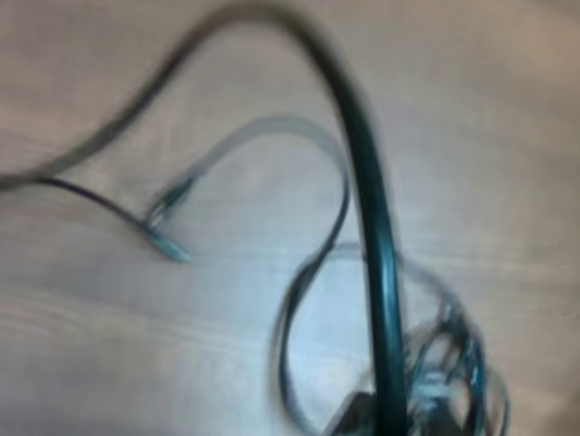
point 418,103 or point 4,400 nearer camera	point 4,400
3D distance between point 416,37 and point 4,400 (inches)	16.0
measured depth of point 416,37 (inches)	20.1
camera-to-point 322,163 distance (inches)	18.7
